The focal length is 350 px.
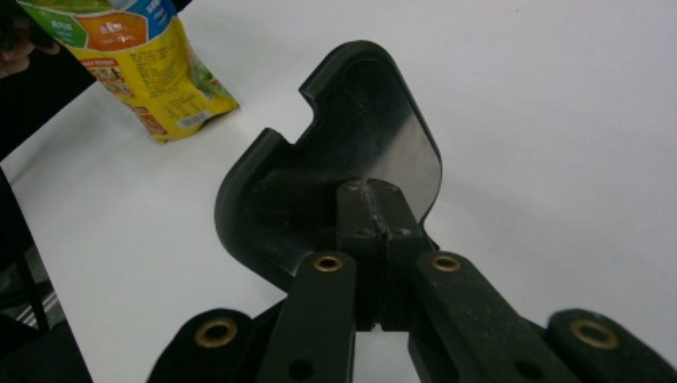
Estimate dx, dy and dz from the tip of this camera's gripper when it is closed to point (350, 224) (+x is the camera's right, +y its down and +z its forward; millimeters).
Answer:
(-6, 1, -29)

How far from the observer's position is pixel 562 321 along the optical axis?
5.7 cm

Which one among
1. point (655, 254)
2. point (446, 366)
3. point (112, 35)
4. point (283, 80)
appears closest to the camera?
point (446, 366)

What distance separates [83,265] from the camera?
315 millimetres

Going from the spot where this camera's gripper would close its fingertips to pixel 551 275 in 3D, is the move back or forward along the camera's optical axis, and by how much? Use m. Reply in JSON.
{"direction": "forward", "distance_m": 0.079}

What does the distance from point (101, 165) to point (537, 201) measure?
0.420m

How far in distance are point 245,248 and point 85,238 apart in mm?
326

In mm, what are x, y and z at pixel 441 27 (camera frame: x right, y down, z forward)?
(96, -151, 321)

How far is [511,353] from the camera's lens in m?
0.049

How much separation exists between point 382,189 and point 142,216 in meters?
0.294

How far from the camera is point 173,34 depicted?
276 millimetres

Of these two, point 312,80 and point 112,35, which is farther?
point 112,35

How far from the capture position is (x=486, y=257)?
0.207 meters

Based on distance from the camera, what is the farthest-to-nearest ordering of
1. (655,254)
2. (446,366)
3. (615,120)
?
(615,120), (655,254), (446,366)

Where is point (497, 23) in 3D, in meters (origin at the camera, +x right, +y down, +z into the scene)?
(0.139, -0.147, 0.301)

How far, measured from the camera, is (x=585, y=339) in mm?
54

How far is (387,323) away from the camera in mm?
81

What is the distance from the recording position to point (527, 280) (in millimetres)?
194

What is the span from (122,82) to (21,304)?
1363 mm

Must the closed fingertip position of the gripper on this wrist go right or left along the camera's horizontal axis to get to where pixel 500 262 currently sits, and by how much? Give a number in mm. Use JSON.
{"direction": "right", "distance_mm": 87}

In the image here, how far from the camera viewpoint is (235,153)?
0.323 meters

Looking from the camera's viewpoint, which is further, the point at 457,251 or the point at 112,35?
the point at 112,35

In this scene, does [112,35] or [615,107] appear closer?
[615,107]

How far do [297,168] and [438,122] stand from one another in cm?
20.0

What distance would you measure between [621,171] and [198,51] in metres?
0.446

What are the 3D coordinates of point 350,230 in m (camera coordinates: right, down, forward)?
(0.003, 0.009, 0.080)

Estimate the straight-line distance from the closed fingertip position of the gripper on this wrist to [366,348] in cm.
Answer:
12.6
